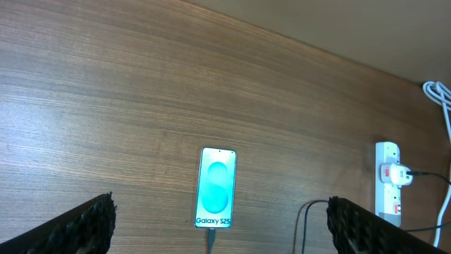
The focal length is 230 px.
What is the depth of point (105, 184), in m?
0.38
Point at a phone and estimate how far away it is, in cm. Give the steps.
Position in the image: (218, 159)
Endpoints: (212, 227), (219, 148)
Apparent span = √((219 − 212)² + (227 − 148)²) = 79 px
Real span ≈ 14.5 cm
Distance = focal length × real span ÷ apparent span = 230 × 14.5 ÷ 79 = 42.2 cm
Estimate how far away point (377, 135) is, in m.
0.60
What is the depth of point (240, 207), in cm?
44.7
